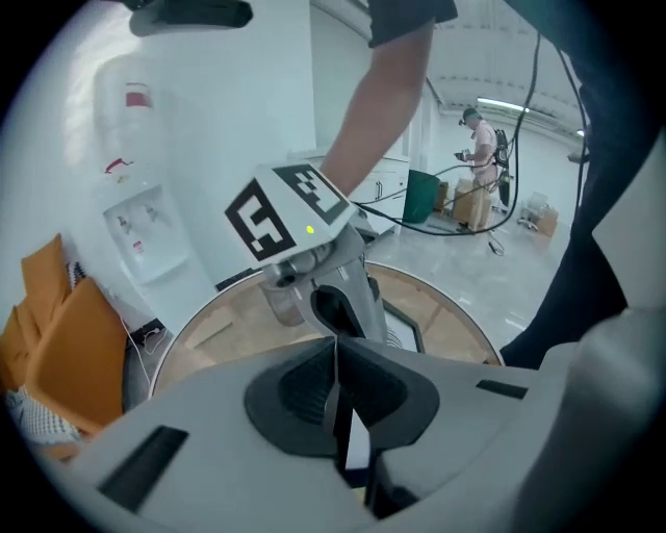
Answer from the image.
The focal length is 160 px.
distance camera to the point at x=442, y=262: 1.56 m
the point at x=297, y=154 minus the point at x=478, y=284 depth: -0.39 m
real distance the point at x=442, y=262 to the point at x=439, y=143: 3.74 m
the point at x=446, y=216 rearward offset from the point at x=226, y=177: 1.98 m
